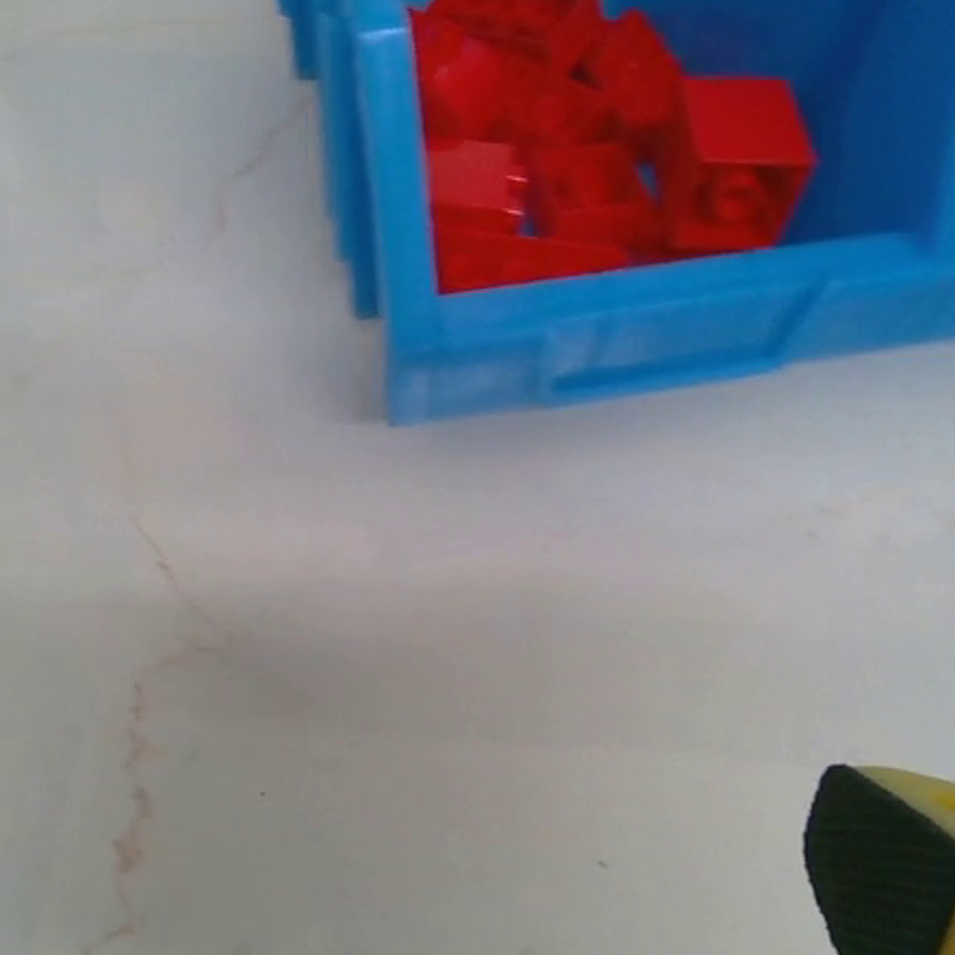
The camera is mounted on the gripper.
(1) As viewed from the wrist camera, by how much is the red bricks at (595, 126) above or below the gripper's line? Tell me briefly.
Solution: Approximately 60 millimeters up.
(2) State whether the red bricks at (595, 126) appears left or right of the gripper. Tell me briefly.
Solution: Pretty sure it's right.
